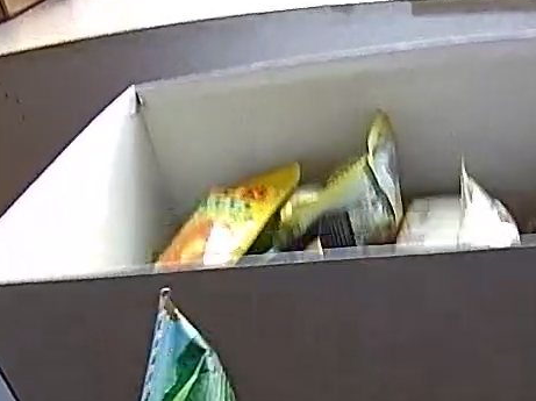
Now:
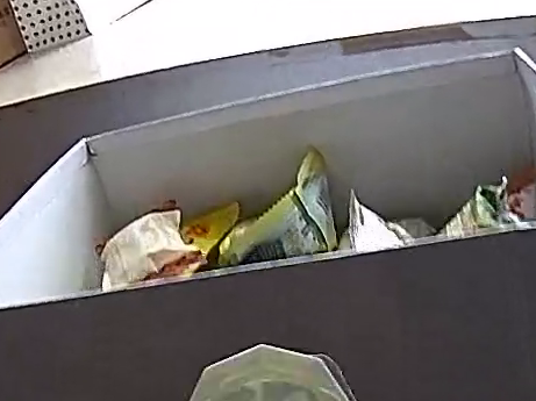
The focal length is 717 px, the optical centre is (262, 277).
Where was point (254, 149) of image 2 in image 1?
[318, 110]
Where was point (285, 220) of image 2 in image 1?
[355, 190]
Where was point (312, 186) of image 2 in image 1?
[381, 154]
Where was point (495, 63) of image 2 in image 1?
out of view
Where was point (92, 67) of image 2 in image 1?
[137, 10]
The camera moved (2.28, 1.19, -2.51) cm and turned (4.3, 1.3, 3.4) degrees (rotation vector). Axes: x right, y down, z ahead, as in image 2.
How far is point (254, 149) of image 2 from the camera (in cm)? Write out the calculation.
Match in image 1: (318, 110)
Lens distortion: small
With the camera's turn undone = (318, 110) rotated by (-4.3, -1.3, -3.4) degrees = (293, 164)
Parallax in x = 293 − 254 = 39 px
Pixels from centre = 293 − 262 = 31 px
Depth = (focal length × move right − pixels from centre × move ahead) ÷ parallax = (717 × 2.28 − 31 × (-2.51)) ÷ 39 = (1634.76 − (-77.81)) ÷ 39 = 1712.57 ÷ 39 = 43.9 cm
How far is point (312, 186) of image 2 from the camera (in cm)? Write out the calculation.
Match in image 1: (381, 154)
Lens distortion: small
With the camera's turn undone = (381, 154) rotated by (-4.3, -1.3, -3.4) degrees = (357, 203)
Parallax in x = 357 − 312 = 45 px
Pixels from centre = 357 − 262 = 95 px
Depth = (focal length × move right − pixels from centre × move ahead) ÷ parallax = (717 × 2.28 − 95 × (-2.51)) ÷ 45 = (1634.76 − (-238.45)) ÷ 45 = 1873.21 ÷ 45 = 41.6 cm
